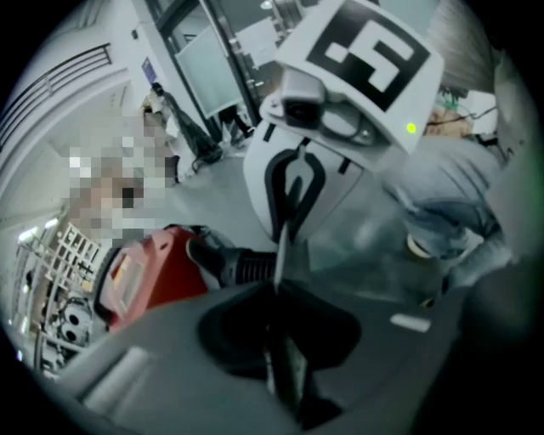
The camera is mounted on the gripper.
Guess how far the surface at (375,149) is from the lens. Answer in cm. 8.1 cm
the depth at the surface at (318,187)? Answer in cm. 11.3 cm
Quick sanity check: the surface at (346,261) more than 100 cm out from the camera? no
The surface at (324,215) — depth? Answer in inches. 4.5 in
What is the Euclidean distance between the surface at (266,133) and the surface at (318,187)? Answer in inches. 2.7 in
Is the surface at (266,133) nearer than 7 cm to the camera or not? no
